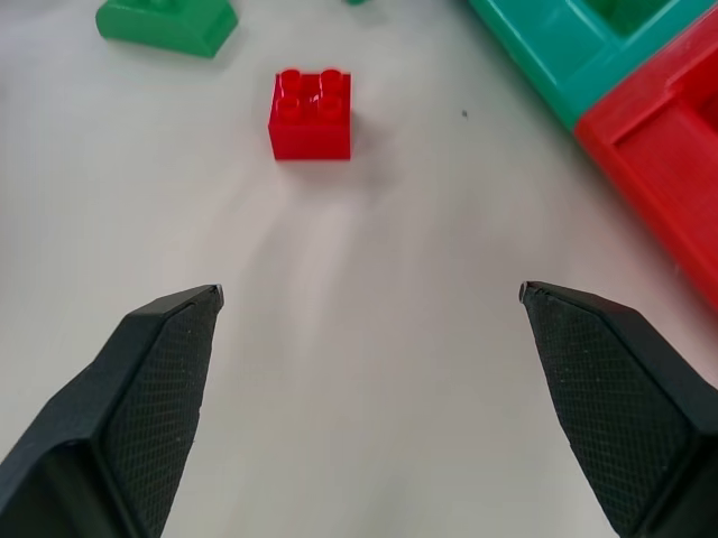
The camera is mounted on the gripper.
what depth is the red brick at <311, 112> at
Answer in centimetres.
About 18.3 cm
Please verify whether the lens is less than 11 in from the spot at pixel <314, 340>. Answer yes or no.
Yes
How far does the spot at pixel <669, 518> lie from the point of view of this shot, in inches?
About 2.4 in
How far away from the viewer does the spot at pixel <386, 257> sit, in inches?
About 6.7 in
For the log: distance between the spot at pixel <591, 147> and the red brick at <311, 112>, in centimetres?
About 10.9 cm
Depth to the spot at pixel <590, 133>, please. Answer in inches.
About 6.3 in
